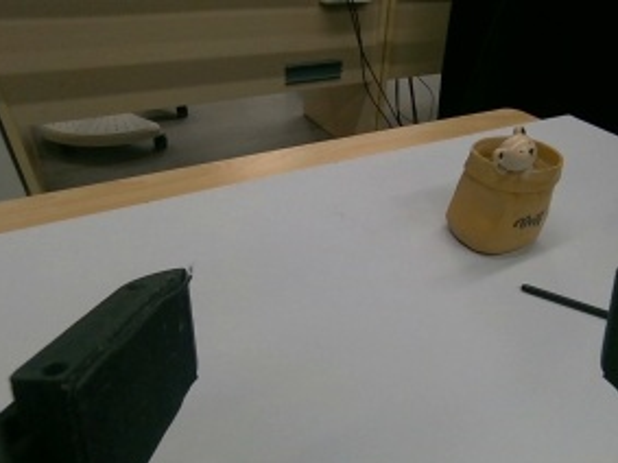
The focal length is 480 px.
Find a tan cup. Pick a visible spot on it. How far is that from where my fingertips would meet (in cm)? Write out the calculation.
Where the fingertips would meet: pixel (390, 292), depth ≈ 11.4 cm
Tan cup: pixel (498, 206), depth ≈ 37.3 cm
Ahead = object depth - fingertip depth = 37.3 - 11.4 = 25.9 cm
Right of the fingertips ≈ 10.8 cm
Down from the fingertips ≈ -5.1 cm
Straight-line distance = sqrt(ahead^2 + right^2 + down^2) = sqrt(25.9^2 + 10.8^2 + (-5.1)^2) = 28.5 cm
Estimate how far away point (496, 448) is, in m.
0.256
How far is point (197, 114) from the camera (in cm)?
219.4
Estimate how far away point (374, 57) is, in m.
1.684
